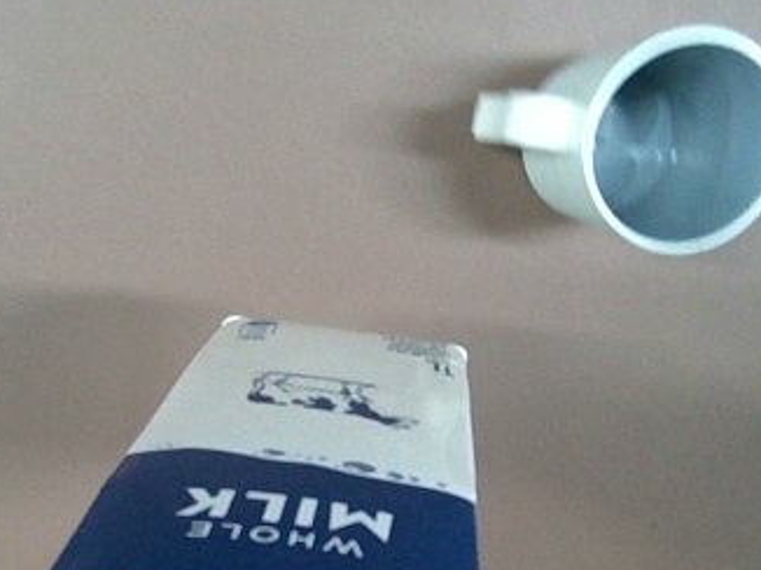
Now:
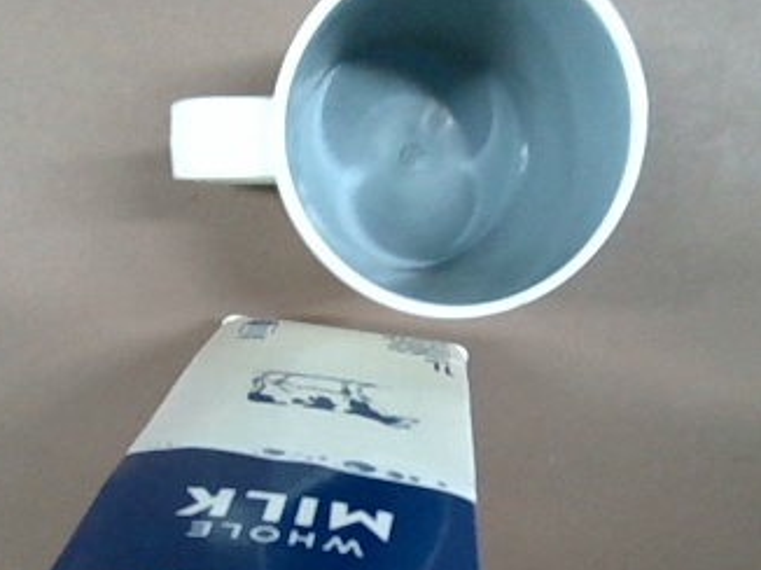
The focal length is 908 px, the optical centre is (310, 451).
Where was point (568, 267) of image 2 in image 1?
[730, 228]
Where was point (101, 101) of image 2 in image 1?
[405, 71]
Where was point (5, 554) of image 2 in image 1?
hidden
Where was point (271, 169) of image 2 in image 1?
[572, 146]
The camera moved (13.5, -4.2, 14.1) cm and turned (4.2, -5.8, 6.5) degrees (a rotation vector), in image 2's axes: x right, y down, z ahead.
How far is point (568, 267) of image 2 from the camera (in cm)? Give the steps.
In image 1: (730, 228)
Lens distortion: small
Without the rotation = (730, 228) rotated by (-4.2, 5.8, -6.5) degrees = (813, 235)
Shift in x = 813 − 568 = 245 px
Pixels from centre = 813 − 310 = 503 px
Depth = (focal length × move right − pixels from centre × move ahead) / shift = (908 × 13.5 − 503 × 14.1) / 245 = (12258 − 7092.3) / 245 = 5165.7 / 245 = 21.1 cm
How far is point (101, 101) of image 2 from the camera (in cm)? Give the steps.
In image 1: (405, 71)
Lens distortion: small
Without the rotation = (405, 71) rotated by (-4.2, 5.8, -6.5) degrees = (455, 129)
Shift in x = 455 − 101 = 354 px
Pixels from centre = 455 − 310 = 145 px
Depth = (focal length × move right − pixels from centre × move ahead) / shift = (908 × 13.5 − 145 × 14.1) / 354 = (12258 − 2044.5) / 354 = 10213.5 / 354 = 28.9 cm
